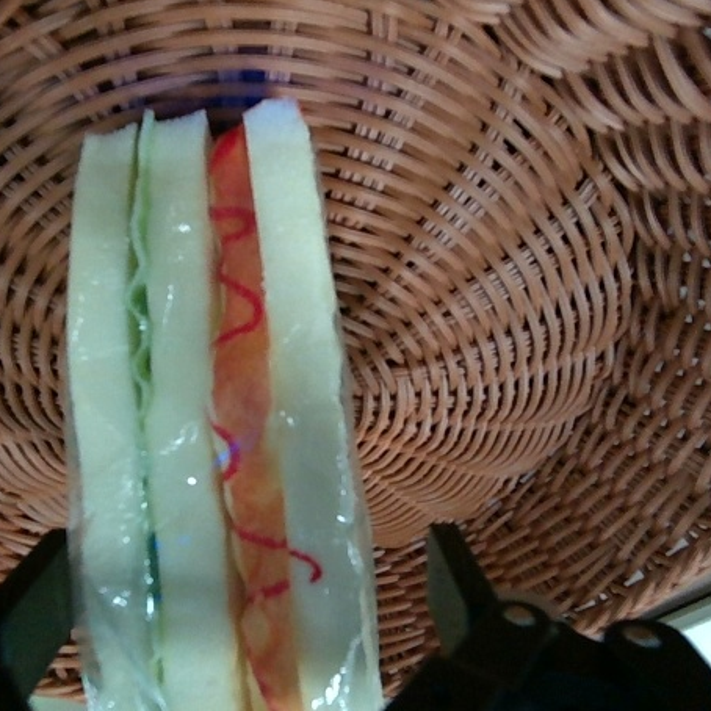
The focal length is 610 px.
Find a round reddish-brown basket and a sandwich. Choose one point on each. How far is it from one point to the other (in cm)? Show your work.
Round reddish-brown basket: pixel (573, 151), depth ≈ 14.2 cm
Sandwich: pixel (223, 531), depth ≈ 11.0 cm
Difference across the image ≈ 11.0 cm
Depth difference = 14.2 − 11.0 = 3.2 cm
Distance = √(difference across the image² + depth difference²) = √(11.0² + 3.2²) = 11.5 cm
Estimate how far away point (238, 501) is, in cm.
10.9
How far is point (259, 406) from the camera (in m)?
0.109
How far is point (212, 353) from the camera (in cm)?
11.1
